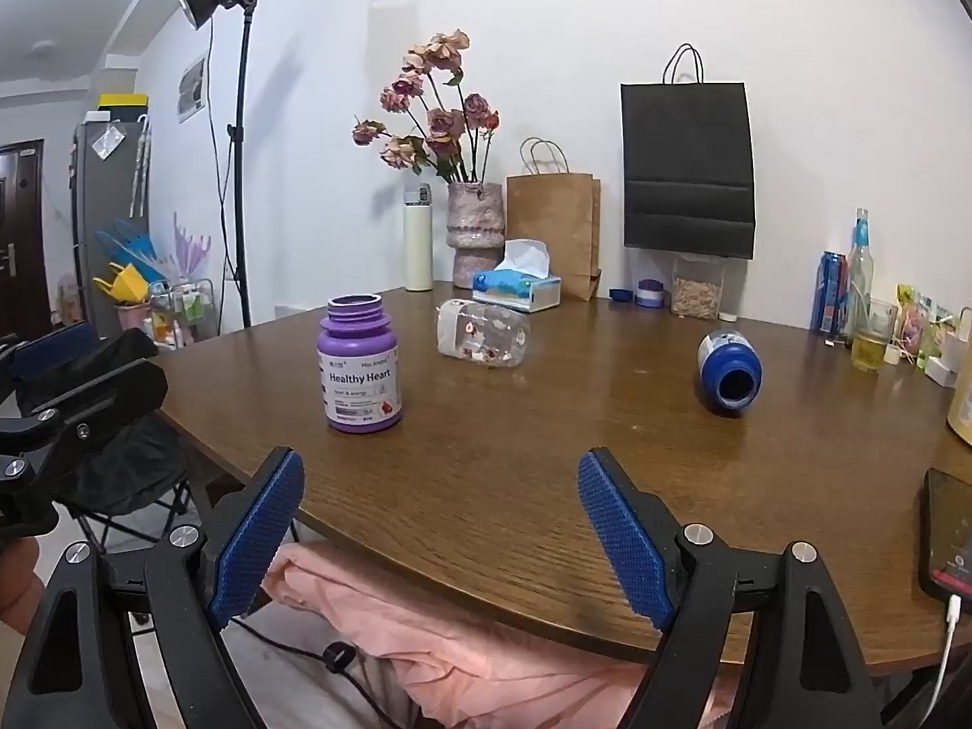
Is the bottle seen at <472, 331> wider than 3 cm across?
Yes

Is the vase seen at <475, 206> a place that the bottle seen at <472, 331> reaches by moving closer to the camera or farther from the camera?
Farther

quick depth q: does the tissue box seen at <513, 288> need to go farther from the cam or closer to the cam to get to the bottle seen at <472, 331>?
Closer

